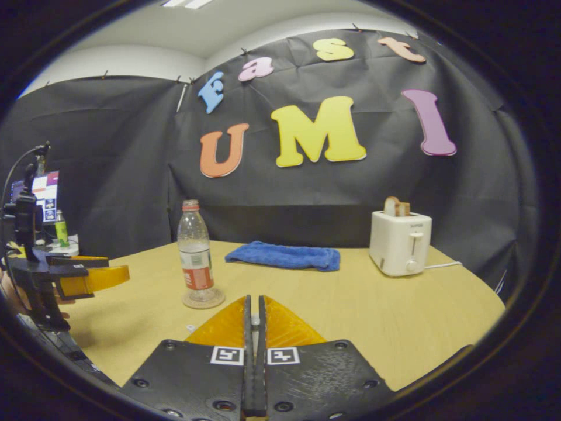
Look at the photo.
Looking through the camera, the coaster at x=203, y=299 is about 32 cm away.
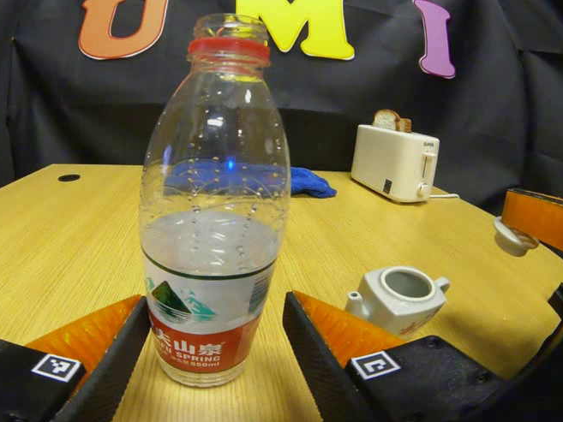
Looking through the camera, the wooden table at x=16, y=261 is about 19 cm away.
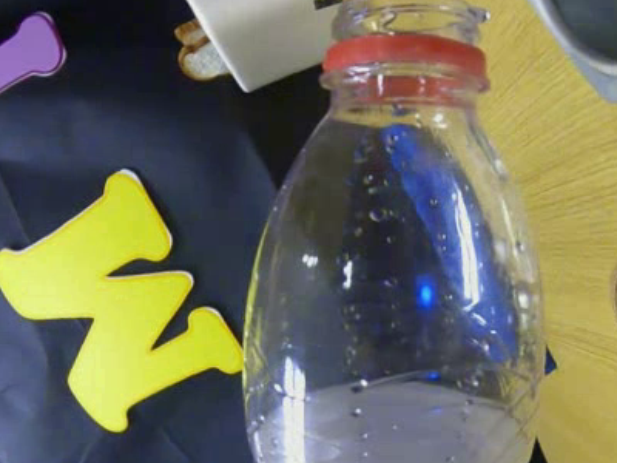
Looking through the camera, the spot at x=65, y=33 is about 68 cm away.
